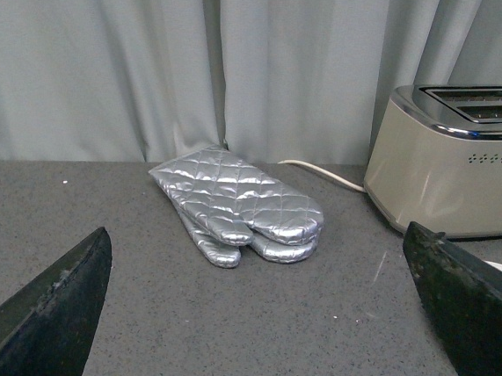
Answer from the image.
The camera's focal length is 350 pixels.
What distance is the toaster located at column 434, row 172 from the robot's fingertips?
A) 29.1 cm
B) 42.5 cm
B) 42.5 cm

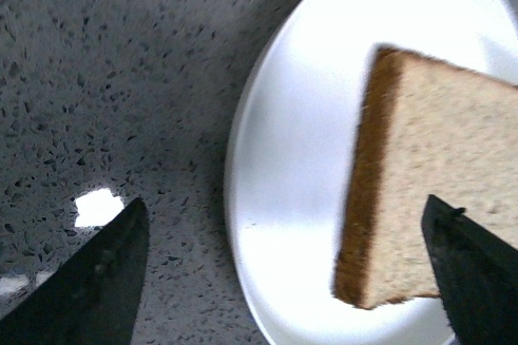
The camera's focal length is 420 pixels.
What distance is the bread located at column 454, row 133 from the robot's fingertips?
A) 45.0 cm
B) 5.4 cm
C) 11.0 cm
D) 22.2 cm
C) 11.0 cm

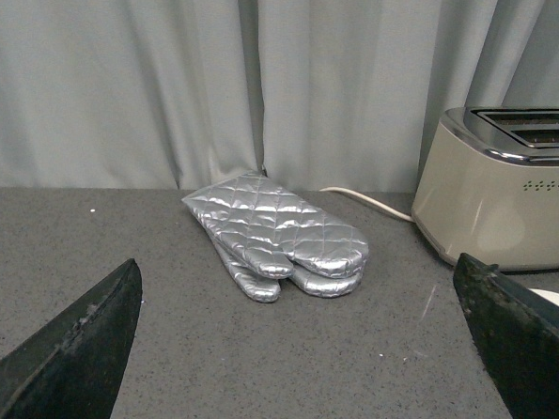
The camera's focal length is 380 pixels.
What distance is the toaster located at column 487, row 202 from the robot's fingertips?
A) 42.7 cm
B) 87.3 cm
A) 42.7 cm

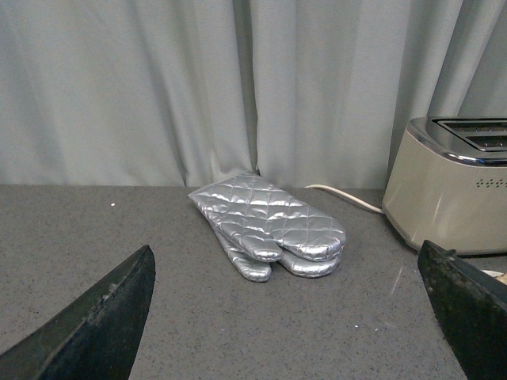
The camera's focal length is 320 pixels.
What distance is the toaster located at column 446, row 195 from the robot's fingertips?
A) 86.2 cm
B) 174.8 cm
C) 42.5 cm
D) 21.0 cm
C) 42.5 cm

